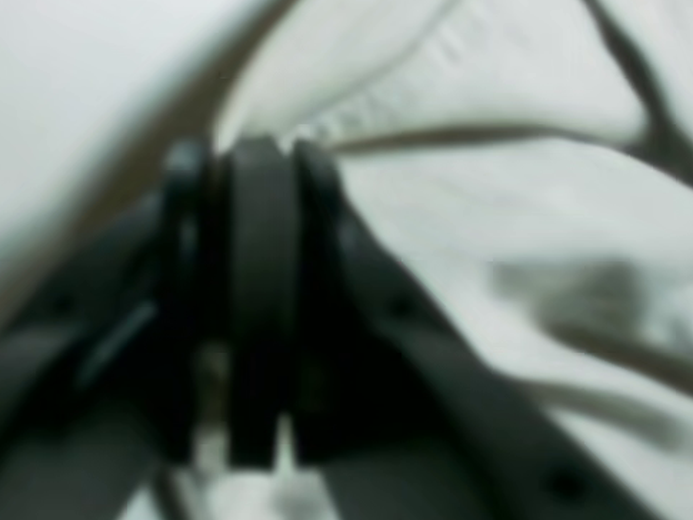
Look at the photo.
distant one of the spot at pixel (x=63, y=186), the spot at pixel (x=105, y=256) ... the spot at pixel (x=63, y=186)
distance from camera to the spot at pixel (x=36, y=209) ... 118 mm
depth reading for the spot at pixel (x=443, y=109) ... 149 mm
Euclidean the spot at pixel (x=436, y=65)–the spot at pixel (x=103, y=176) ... 65 mm
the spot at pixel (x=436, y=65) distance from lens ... 147 mm
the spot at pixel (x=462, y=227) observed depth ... 149 mm
